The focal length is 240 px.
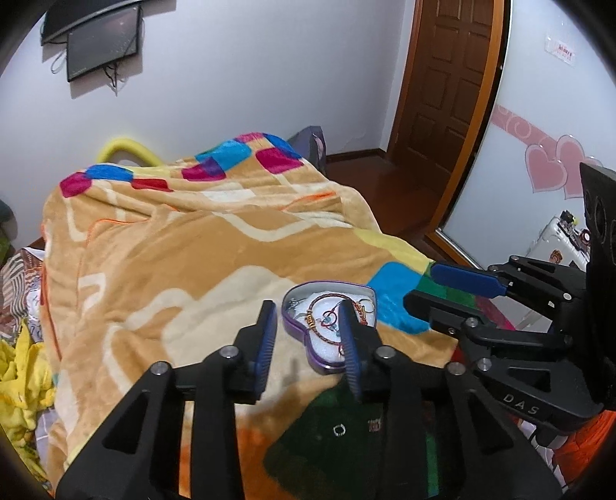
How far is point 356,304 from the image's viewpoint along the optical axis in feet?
0.795

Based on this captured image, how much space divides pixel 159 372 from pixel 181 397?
0.012m

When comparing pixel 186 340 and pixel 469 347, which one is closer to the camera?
pixel 469 347

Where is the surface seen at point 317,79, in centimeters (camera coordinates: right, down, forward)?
(5.9, -111.1, 126.8)

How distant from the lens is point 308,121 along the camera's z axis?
147.7 centimetres

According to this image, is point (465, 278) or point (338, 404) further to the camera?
point (338, 404)

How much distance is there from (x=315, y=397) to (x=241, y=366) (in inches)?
5.72

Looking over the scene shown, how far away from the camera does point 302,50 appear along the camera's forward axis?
106.7 cm

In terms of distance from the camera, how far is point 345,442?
0.497 ft

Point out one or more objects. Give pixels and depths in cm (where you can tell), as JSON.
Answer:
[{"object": "heart-shaped tin", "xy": [308, 338], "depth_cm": 20.6}, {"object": "blanket", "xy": [192, 239], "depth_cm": 28.6}, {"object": "ring", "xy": [337, 429]}]

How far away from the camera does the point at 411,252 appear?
0.355m

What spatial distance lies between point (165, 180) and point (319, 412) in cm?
61.4

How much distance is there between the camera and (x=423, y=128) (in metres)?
1.572

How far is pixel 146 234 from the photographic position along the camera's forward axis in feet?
0.960

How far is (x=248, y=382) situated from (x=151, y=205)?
0.494 m

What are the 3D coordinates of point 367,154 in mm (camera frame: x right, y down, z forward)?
(540, -868, 2020)

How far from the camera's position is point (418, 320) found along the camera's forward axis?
0.812ft

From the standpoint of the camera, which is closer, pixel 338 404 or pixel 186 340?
pixel 338 404
